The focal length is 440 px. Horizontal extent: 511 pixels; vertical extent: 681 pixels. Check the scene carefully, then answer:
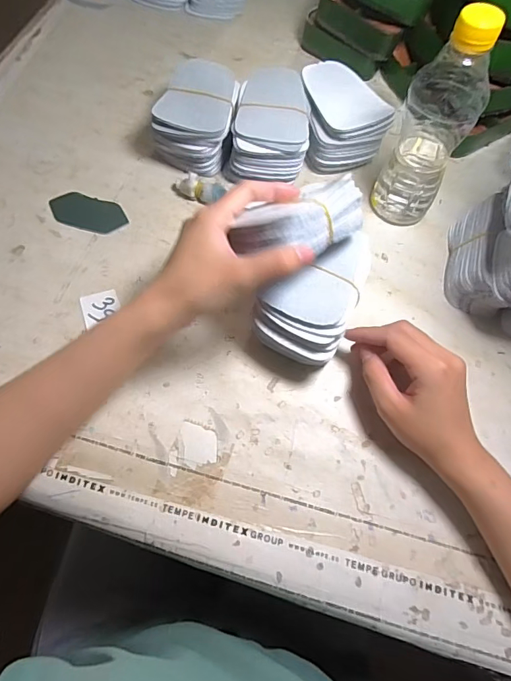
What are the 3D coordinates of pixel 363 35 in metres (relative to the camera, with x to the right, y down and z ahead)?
(0.123, -0.347, 0.488)

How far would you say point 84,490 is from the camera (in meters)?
0.337

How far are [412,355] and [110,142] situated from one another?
1.243 feet

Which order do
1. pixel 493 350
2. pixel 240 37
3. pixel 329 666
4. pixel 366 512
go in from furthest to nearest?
pixel 240 37 → pixel 329 666 → pixel 493 350 → pixel 366 512

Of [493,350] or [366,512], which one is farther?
[493,350]

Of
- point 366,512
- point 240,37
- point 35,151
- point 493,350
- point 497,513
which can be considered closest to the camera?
point 497,513

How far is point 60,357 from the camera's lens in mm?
298

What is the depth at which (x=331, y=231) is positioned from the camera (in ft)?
1.027

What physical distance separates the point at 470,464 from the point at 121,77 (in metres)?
0.536

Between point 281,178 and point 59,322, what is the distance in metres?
0.256

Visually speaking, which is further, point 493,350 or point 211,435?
point 493,350

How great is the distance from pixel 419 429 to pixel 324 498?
90 millimetres

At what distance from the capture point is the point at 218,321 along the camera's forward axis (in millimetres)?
394

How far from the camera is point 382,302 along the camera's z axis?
0.411 m

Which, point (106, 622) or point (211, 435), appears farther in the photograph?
point (106, 622)

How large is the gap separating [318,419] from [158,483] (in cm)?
13.7

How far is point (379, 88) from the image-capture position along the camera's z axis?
0.540 metres

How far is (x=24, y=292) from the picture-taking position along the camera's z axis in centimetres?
39.2

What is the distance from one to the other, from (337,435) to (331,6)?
0.473m

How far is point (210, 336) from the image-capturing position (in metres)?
0.389

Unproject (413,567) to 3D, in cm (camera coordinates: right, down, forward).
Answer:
(11.7, 16.7, 33.1)

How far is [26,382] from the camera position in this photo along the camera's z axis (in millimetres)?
299

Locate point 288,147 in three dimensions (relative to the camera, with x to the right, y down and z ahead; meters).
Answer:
(0.032, -0.185, 0.417)
